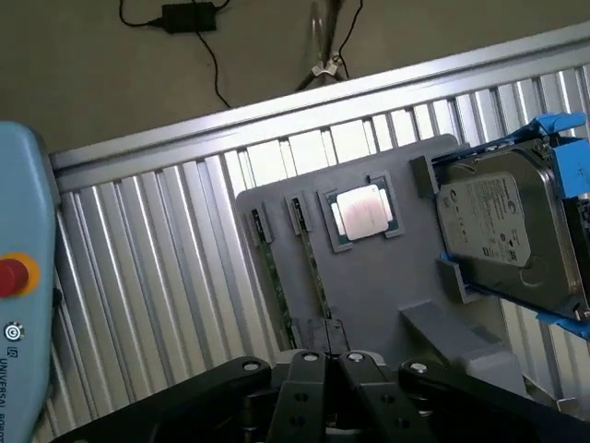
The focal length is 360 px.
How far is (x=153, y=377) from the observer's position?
342 millimetres

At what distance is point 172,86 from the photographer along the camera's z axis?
3.785 ft

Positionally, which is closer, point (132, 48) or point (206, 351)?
point (206, 351)

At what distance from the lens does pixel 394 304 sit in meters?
0.333

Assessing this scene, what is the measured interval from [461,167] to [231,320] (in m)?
0.236

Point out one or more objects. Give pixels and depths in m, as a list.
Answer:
- light blue teach pendant (18,305): 0.298 m
- hard drive (506,232): 0.228 m
- grey holder (369,287): 0.332 m
- CPU (364,212): 0.316 m

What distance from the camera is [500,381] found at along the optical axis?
0.639ft

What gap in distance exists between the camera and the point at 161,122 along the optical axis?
116.0cm

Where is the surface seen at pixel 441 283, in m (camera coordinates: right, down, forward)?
(0.135, 0.053, 0.332)

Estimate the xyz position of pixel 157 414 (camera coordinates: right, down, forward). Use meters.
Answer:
(-0.030, 0.042, 0.080)

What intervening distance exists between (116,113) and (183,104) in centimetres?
22.0

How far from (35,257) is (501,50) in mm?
443

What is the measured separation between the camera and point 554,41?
326mm

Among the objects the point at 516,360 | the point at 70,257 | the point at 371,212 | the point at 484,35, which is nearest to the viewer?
the point at 516,360

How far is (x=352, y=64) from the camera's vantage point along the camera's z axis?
3.768 feet

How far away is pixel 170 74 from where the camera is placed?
115.2 centimetres

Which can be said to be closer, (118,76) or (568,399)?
(568,399)

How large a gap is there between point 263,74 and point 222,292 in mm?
974
